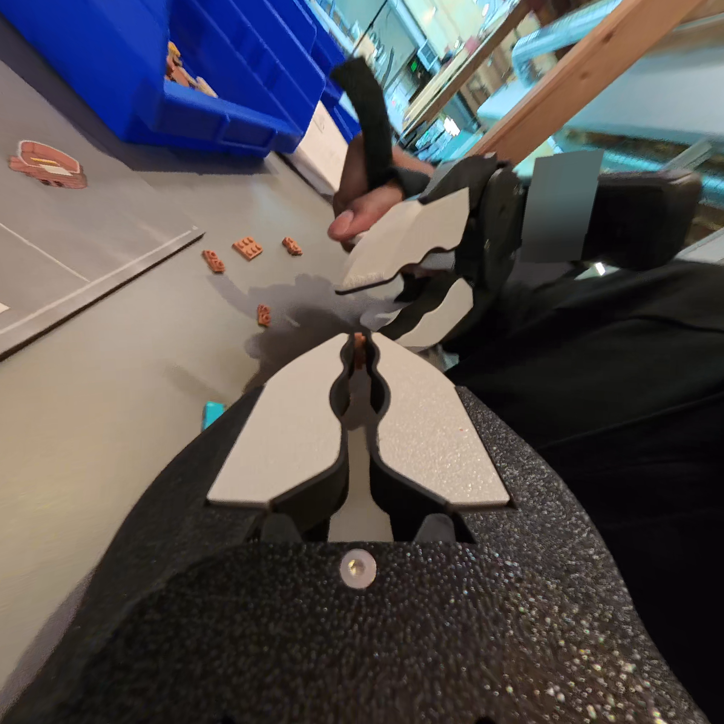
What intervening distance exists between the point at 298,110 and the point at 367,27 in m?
5.727

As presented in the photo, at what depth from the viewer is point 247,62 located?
318mm

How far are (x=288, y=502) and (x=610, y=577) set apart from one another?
59 millimetres

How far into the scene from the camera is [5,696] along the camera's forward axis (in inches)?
3.01

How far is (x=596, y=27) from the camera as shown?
1.206m

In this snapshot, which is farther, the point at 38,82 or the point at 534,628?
the point at 38,82

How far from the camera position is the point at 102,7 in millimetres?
161

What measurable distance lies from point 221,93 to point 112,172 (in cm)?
23.8

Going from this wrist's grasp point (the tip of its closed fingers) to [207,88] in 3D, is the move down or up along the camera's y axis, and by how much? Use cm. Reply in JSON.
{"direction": "up", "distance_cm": 27.9}

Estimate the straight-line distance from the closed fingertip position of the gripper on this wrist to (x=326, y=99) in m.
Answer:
0.661

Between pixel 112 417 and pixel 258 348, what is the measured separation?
0.289ft

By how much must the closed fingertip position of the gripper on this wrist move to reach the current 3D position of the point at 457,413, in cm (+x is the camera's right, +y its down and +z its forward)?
(2.7, 2.5, -5.8)

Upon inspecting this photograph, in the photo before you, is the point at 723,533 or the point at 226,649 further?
the point at 723,533

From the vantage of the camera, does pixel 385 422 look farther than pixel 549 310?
No

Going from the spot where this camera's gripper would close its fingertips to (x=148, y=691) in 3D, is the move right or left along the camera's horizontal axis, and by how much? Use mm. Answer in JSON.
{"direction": "left", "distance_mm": 26}

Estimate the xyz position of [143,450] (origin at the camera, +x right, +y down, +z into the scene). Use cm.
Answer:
(-8.9, 3.6, 12.4)

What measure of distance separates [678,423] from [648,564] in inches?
3.88

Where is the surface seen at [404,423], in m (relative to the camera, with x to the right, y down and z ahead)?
(0.011, 0.017, 0.081)

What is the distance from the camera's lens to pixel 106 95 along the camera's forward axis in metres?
0.188

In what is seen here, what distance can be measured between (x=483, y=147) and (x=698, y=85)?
8.761 feet

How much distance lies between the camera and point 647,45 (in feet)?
3.801

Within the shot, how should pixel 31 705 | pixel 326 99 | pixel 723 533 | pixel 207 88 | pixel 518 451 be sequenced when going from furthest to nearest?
pixel 326 99 → pixel 207 88 → pixel 723 533 → pixel 518 451 → pixel 31 705

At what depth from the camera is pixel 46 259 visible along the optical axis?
0.132m

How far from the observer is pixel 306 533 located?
0.155 meters

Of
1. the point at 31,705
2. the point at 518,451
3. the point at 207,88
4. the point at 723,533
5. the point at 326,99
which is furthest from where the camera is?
the point at 326,99

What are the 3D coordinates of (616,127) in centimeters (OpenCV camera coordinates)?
(255.0, -234.6, 304.1)

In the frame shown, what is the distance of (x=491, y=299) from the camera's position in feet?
0.711
